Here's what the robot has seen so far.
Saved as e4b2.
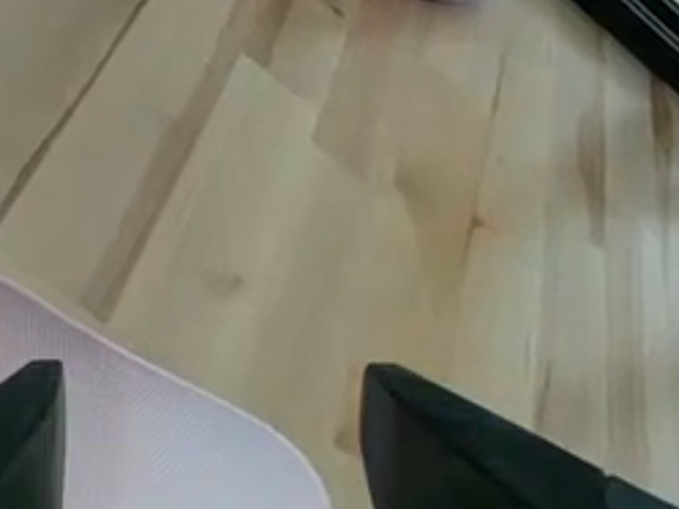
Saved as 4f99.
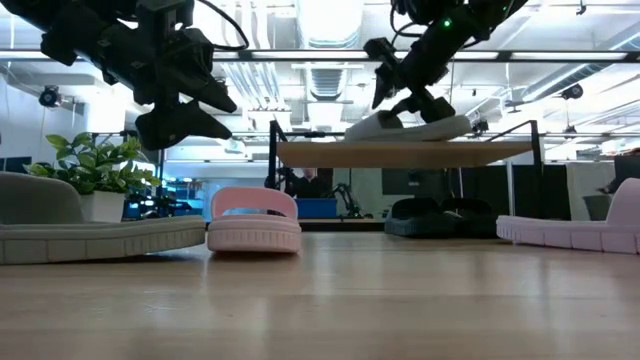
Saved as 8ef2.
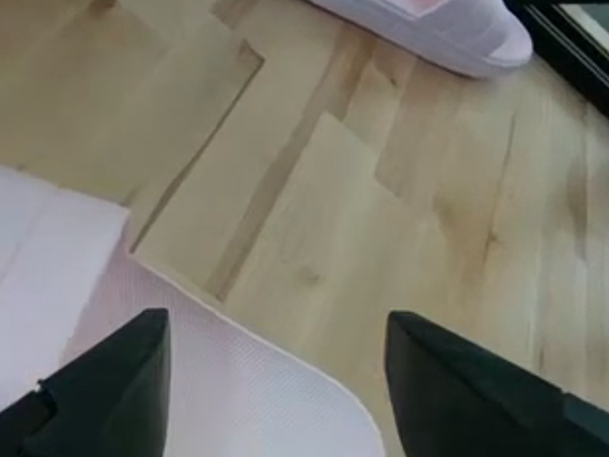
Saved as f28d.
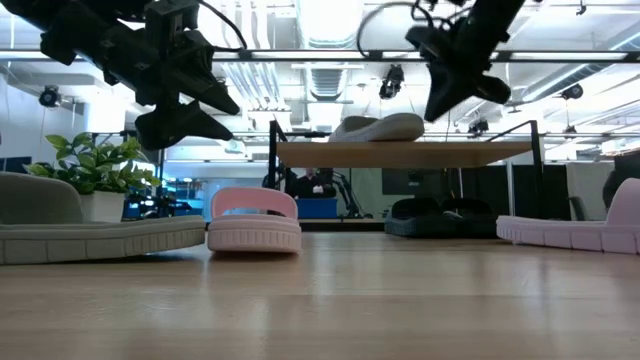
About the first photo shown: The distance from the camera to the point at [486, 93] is 493mm.
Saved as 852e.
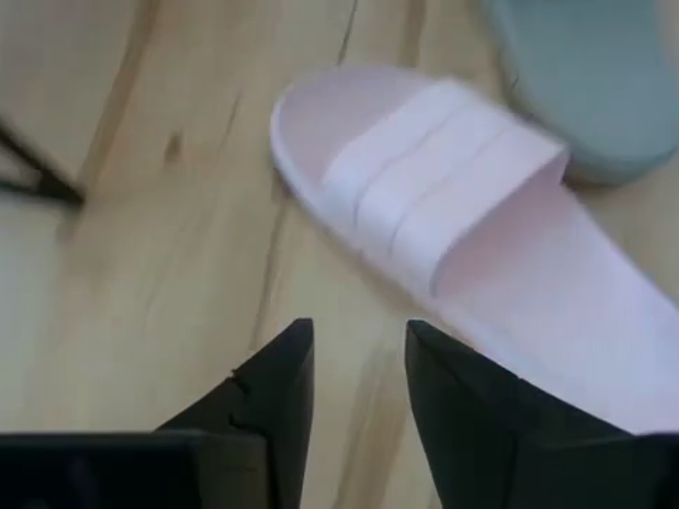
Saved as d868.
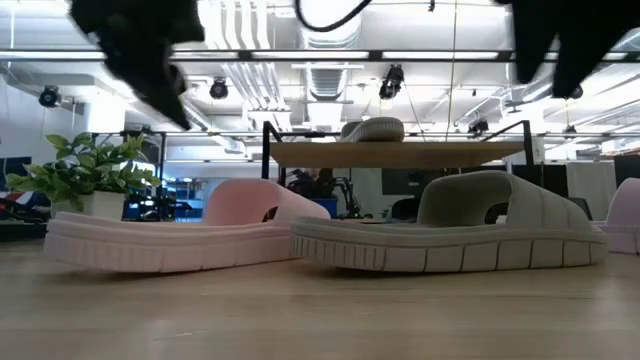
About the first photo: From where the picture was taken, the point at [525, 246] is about 444mm away.
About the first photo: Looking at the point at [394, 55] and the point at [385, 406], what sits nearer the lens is the point at [385, 406].
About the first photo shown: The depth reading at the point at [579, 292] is 456mm.
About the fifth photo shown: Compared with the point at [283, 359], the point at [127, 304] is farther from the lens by 156mm.
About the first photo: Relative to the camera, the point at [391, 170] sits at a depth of 400mm.
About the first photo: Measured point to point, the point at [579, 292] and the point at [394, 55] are 144mm apart.
